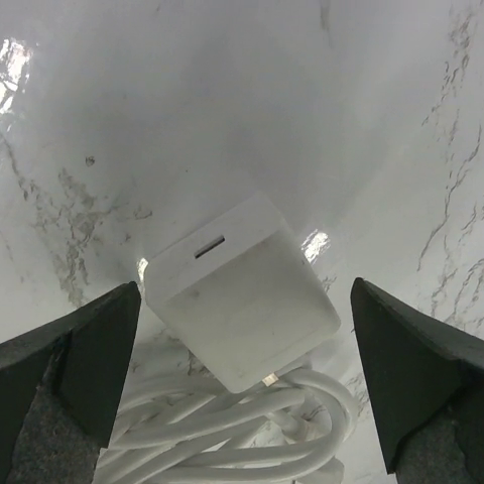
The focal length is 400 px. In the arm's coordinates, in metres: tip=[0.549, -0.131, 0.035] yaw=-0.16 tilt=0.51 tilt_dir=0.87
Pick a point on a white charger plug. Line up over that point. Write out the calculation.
White charger plug: pixel (236, 289)
Where the gripper would land: (243, 292)
Error right in the picture ≈ -0.006 m
Error up in the picture ≈ 0.010 m
Picture right, in the arm's axes = (cos(yaw), sin(yaw)) = (cos(-0.16), sin(-0.16)) = (0.987, -0.159)
Picture up, in the arm's axes = (-sin(yaw), cos(yaw)) = (0.159, 0.987)
Move = error right × picture right + error up × picture up = -0.006 × (0.987, -0.159) + 0.010 × (0.159, 0.987) = (-0.004, 0.011) m
Target = tip + move = (0.549, -0.131) + (-0.004, 0.011) = (0.545, -0.120) m
Length of the move = √((-0.004)² + 0.011²) = 0.012 m
Lined up before the move (within 0.02 m)? 0.012 < 0.02, so yes
